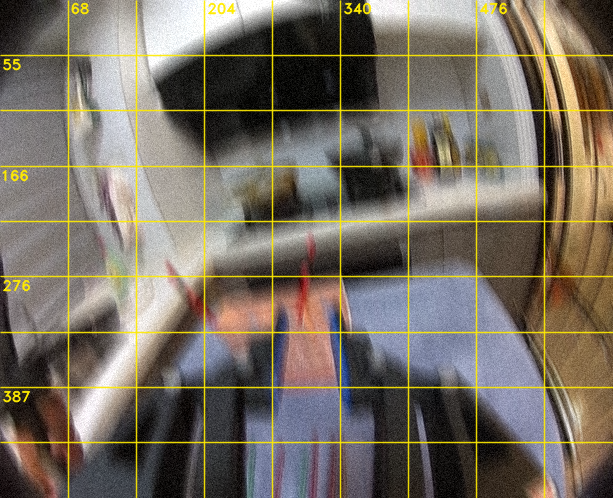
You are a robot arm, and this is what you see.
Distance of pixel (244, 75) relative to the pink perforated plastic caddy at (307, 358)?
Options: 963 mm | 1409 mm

963 mm

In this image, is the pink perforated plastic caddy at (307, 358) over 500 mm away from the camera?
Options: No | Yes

No

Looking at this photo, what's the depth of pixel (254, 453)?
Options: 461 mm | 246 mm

246 mm

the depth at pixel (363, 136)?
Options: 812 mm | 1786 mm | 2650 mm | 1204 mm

812 mm

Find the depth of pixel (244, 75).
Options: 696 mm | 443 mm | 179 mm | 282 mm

696 mm

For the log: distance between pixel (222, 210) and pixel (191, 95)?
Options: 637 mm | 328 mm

637 mm

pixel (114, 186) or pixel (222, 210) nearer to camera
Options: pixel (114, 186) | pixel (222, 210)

pixel (114, 186)

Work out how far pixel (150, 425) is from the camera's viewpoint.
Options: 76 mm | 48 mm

48 mm

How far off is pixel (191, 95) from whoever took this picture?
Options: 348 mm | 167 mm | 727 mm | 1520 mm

727 mm

